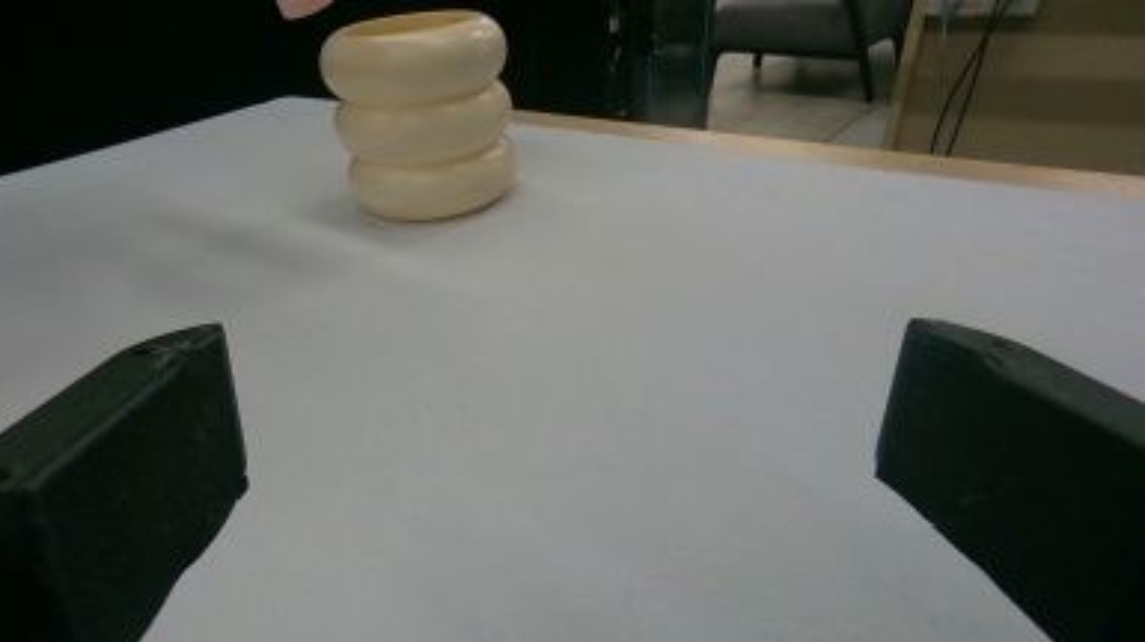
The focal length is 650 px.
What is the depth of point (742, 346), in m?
0.244
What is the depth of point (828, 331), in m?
0.248
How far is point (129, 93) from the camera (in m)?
0.778
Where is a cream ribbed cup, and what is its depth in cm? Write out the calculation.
Position in the image: (423, 117)
Endpoints: (334, 122), (509, 112)
Apparent size = √((509 − 334)² + (122 − 112)²) = 175 px
Actual size ≈ 9.7 cm
Distance from the camera = focal length × actual size ÷ apparent size = 650 × 9.7 ÷ 175 = 36.0 cm
